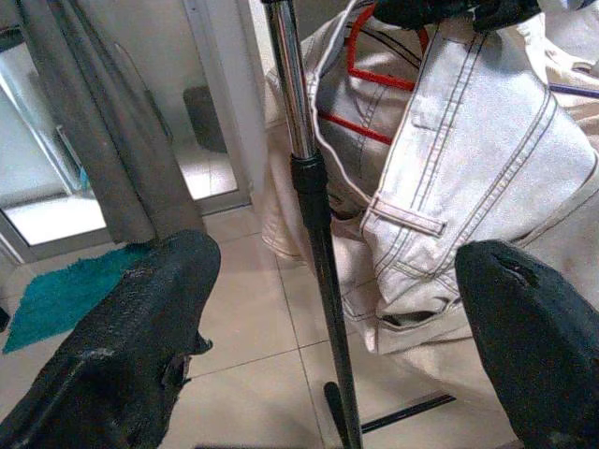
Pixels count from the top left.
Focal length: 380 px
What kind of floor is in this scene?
Light-coloured tile floor
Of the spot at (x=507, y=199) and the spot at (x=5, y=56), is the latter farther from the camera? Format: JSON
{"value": true}
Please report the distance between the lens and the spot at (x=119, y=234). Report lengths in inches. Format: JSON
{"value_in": 47.6}
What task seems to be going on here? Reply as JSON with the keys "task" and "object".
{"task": "handling or reaching toward hanging clothes", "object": "pale denim garment"}
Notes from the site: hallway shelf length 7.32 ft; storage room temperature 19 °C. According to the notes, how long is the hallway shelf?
7.32 ft
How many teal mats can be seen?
One
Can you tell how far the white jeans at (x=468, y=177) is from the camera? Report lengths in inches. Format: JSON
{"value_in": 11.0}
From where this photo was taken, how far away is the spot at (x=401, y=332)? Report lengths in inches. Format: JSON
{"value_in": 15.4}
